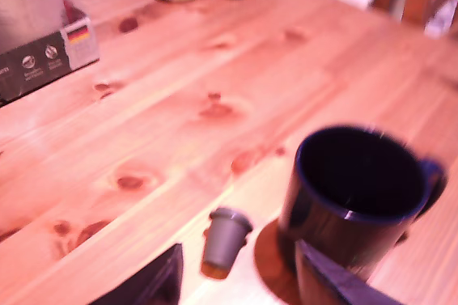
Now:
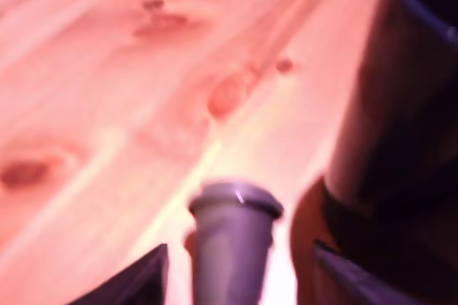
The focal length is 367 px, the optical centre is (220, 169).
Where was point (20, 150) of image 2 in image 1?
[129, 169]
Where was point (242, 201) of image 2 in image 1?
[234, 218]
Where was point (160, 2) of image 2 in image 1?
[218, 95]
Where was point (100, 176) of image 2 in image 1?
[168, 192]
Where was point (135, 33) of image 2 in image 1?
[200, 113]
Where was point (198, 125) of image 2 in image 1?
[224, 176]
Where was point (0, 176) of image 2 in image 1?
[118, 181]
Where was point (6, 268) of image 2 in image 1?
[118, 226]
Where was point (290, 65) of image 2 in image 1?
[283, 151]
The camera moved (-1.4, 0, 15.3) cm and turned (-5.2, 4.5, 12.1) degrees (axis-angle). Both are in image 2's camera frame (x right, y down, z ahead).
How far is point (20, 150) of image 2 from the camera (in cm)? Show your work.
In image 1: (129, 169)
Lens distortion: small
Without the rotation = (129, 169) rotated by (5.2, -4.5, -12.1) degrees = (96, 158)
Disparity in x = 96 − 20 = 76 px
Pixels from centre = 96 − 220 = -124 px
Depth = (focal length × move right − pixels from centre × move ahead) ÷ disparity = (367 × (-1.4) − (-124) × 15.3) ÷ 76 = (-513.8 − (-1897.2)) ÷ 76 = 1383.4 ÷ 76 = 18.2 cm
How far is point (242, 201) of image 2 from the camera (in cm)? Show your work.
In image 1: (234, 218)
Lens distortion: small
Without the rotation = (234, 218) rotated by (5.2, -4.5, -12.1) degrees = (212, 184)
Disparity in x = 212 − 242 = -30 px
Pixels from centre = 212 − 220 = -8 px
Depth = (focal length × move right − pixels from centre × move ahead) ÷ disparity = (367 × (-1.4) − (-8) × 15.3) ÷ (-30) = (-513.8 − (-122.4)) ÷ (-30) = -391.4 ÷ (-30) = 13.0 cm
